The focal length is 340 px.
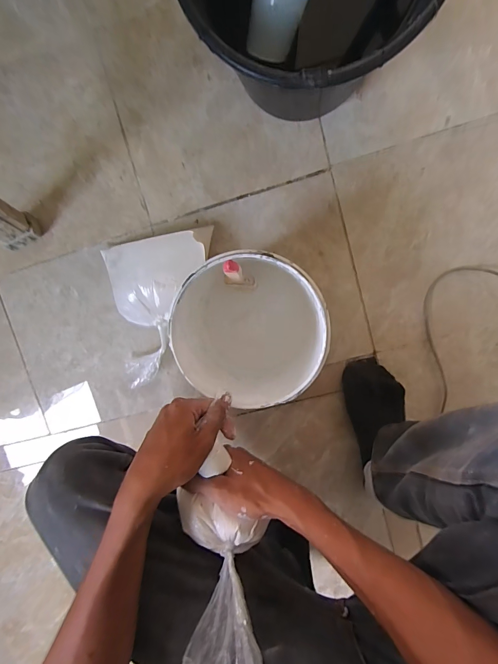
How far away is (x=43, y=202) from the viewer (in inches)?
21.46

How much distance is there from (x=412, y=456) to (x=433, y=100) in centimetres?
49.7

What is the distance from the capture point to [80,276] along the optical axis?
558 mm

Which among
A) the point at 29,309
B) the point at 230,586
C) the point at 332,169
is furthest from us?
the point at 29,309

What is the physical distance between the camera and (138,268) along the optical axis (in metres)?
0.489

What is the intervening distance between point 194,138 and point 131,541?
0.535 metres

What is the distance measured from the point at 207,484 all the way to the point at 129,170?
0.475 m

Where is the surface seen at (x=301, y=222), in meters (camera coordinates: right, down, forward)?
(0.082, -0.173, 0.535)

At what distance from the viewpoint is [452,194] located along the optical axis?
50.9 cm

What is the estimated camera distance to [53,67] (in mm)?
520

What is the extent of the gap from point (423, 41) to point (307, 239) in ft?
1.008

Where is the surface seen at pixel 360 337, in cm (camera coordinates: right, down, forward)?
(18.1, 0.9, 55.1)

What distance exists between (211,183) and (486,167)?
41.1 centimetres

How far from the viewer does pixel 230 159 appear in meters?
0.530

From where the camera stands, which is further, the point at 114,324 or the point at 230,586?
the point at 114,324

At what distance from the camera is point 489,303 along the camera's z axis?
0.521 metres

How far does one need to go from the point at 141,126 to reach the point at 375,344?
1.640 ft

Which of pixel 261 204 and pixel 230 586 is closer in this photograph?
pixel 230 586

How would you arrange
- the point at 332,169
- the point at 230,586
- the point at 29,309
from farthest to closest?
the point at 29,309 → the point at 332,169 → the point at 230,586

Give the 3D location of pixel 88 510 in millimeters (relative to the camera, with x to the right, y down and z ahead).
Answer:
(-168, 186, 353)

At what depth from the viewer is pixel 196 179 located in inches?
21.10

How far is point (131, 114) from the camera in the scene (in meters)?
0.520
